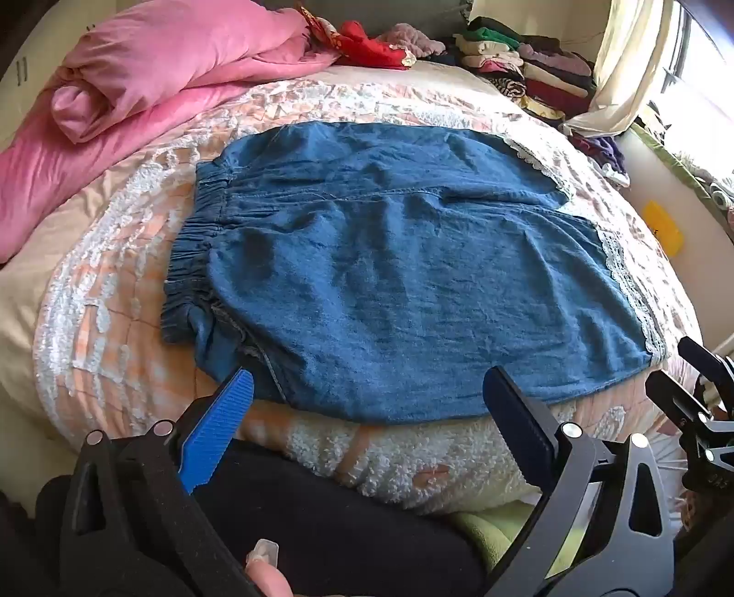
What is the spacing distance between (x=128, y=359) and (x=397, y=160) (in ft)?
1.07

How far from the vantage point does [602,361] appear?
183mm

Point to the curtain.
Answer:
(624,55)

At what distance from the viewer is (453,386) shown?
16.8 centimetres

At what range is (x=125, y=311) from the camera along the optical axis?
16.7cm

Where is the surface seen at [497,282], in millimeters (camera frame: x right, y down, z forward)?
(105, -9, 211)

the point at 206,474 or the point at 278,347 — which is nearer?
the point at 206,474

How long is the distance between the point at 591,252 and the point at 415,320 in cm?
25.1

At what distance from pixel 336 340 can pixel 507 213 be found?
0.23 m

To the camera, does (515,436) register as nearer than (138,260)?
Yes

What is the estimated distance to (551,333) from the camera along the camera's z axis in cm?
19.2

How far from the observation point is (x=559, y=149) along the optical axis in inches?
20.19

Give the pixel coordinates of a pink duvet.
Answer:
(138,92)

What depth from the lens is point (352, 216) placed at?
219mm

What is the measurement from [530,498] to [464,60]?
2.04 meters

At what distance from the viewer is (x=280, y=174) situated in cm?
24.2

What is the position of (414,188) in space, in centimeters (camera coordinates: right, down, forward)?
(4.6, -9.8, 25.1)

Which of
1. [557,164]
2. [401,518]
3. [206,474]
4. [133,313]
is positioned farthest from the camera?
[557,164]

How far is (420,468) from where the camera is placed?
0.16 meters
